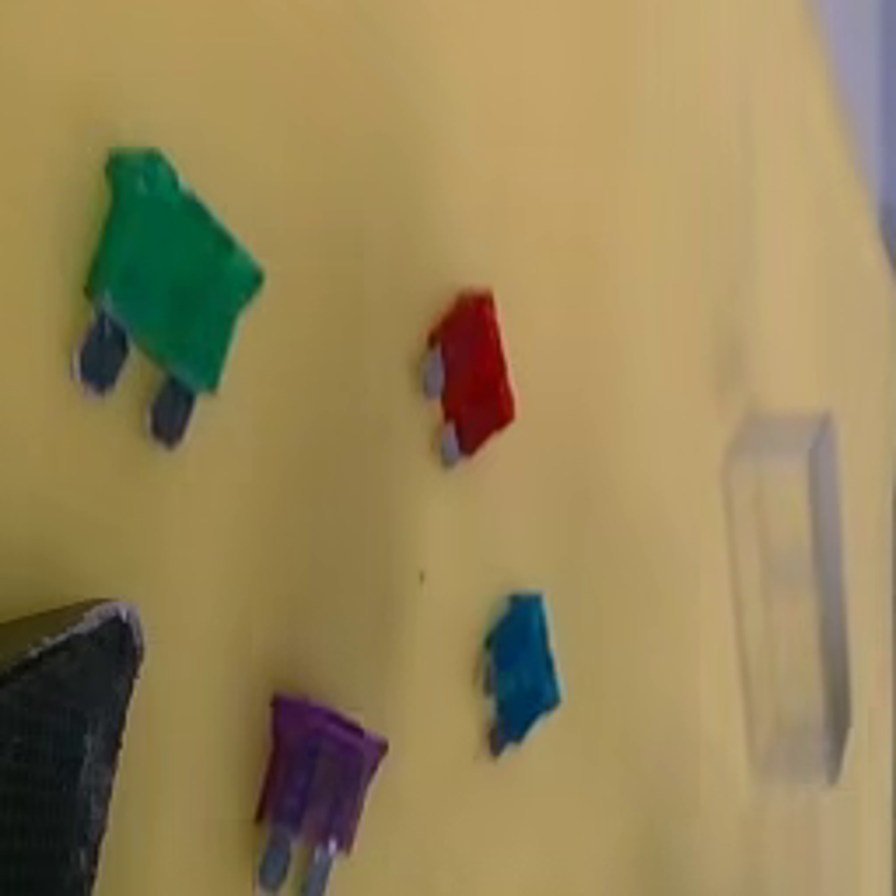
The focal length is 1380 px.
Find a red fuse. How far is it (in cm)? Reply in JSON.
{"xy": [467, 369], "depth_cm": 17.9}
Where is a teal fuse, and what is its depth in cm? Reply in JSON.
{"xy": [519, 663], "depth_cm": 19.8}
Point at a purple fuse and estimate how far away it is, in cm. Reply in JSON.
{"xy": [320, 775], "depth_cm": 14.0}
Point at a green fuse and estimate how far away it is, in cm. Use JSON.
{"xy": [169, 288], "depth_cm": 11.6}
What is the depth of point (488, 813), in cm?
19.3
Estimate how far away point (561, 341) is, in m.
0.225
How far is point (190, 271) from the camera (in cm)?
11.8
